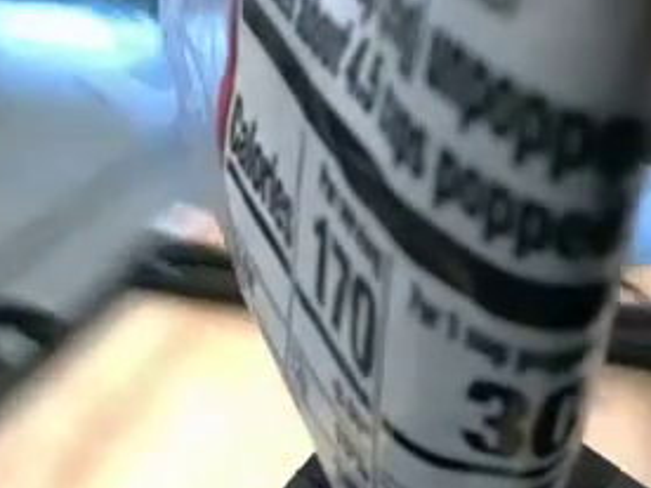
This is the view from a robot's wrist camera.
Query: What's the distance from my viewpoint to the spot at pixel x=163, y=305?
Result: 79.7 centimeters
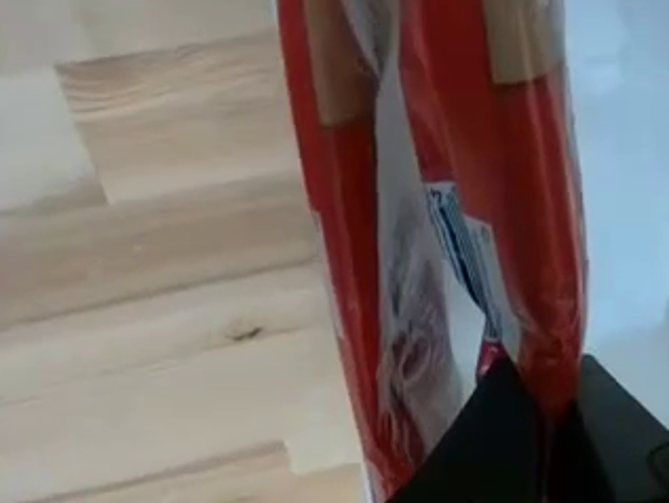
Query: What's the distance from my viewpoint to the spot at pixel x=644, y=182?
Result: 23.3 centimeters
